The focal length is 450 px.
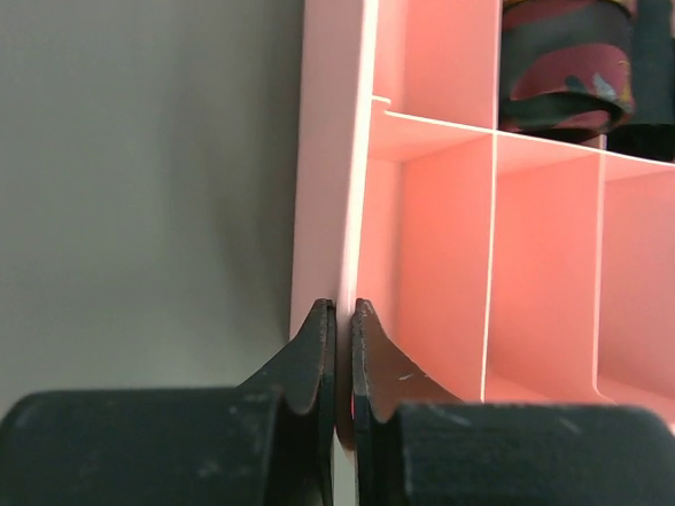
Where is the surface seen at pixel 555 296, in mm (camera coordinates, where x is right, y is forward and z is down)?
(99, 201, 20)

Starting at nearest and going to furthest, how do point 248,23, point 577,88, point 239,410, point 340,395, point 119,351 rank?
point 239,410 → point 340,395 → point 577,88 → point 119,351 → point 248,23

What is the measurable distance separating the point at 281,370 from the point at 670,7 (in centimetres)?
23.2

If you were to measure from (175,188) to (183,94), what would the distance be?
41 mm

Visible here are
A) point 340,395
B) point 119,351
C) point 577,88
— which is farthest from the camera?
point 119,351

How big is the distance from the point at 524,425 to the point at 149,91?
7.61 inches

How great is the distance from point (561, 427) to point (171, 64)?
0.200m

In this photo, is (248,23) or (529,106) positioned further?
(248,23)

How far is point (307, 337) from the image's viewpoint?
10.7cm

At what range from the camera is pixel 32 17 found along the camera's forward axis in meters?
0.165

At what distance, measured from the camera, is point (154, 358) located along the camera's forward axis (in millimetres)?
180

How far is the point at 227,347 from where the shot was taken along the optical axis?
0.193 metres

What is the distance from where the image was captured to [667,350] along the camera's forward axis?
0.211m

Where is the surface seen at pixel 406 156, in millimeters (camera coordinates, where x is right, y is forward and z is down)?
(31, 198, -43)

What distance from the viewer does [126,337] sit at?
6.93 inches

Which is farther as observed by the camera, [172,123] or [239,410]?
[172,123]

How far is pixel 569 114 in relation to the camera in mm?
165

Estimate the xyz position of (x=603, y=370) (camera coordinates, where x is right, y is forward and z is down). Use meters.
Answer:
(0.140, 0.230, 0.062)

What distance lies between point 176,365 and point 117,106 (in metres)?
0.108

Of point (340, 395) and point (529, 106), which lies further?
point (529, 106)

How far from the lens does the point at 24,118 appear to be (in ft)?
0.535

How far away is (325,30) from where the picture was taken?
6.15 inches

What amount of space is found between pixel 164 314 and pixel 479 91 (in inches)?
6.06
